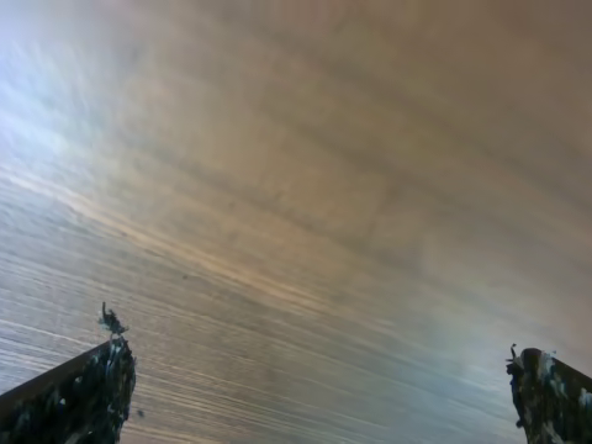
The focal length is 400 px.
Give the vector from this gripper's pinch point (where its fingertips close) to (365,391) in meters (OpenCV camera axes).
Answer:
(0.037, 0.074, 0.155)

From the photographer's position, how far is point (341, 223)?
0.24m

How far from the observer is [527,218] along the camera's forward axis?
0.903 ft

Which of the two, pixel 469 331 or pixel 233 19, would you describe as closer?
pixel 233 19

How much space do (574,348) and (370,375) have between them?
0.17 metres

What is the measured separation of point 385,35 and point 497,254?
0.546ft

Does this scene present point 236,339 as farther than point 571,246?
No

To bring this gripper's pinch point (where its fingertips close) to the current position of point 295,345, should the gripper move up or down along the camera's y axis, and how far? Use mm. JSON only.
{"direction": "down", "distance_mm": 40}

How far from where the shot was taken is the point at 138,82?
0.717 ft

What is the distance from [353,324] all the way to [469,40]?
0.21 m

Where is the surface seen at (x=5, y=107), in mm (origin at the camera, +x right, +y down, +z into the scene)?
(-141, -56, 206)

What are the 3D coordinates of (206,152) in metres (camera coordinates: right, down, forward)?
(-0.049, -0.039, 0.227)

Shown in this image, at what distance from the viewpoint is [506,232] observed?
0.27m

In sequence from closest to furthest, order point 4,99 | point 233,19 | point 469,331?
point 4,99 → point 233,19 → point 469,331

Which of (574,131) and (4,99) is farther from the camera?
(574,131)

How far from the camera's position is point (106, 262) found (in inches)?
8.55

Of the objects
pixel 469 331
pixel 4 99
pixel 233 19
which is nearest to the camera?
pixel 4 99

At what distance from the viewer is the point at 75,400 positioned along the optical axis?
0.257 feet

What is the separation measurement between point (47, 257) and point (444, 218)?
23.0 centimetres

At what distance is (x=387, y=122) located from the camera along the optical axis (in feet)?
0.82

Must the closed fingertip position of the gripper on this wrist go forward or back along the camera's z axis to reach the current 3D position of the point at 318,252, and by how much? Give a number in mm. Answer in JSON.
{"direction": "forward", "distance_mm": 147}

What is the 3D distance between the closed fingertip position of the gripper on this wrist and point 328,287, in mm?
149

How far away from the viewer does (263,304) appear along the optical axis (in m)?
0.23

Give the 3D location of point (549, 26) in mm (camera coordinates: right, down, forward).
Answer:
(186, -144, 277)

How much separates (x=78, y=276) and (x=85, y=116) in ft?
0.27

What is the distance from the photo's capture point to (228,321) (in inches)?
9.09

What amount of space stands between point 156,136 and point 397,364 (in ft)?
0.66
